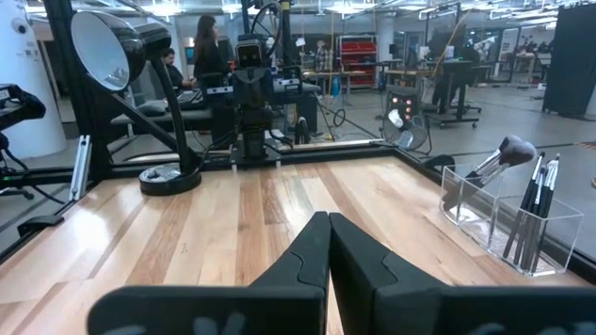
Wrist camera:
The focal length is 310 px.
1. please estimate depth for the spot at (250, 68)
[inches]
22.0 inches
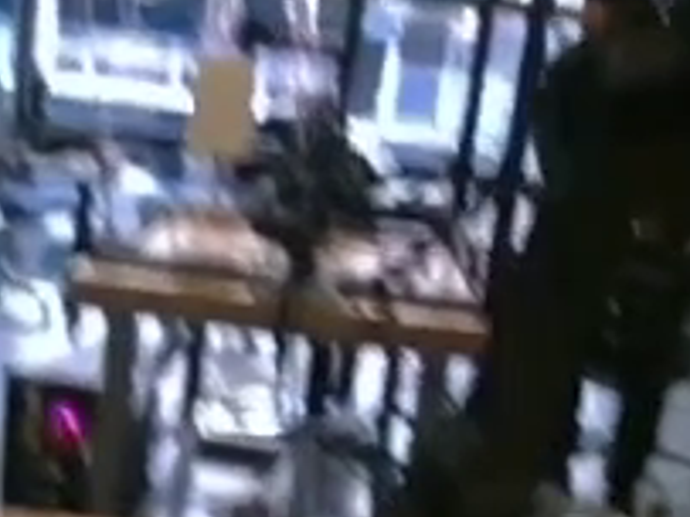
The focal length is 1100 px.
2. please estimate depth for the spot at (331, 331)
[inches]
73.9 inches
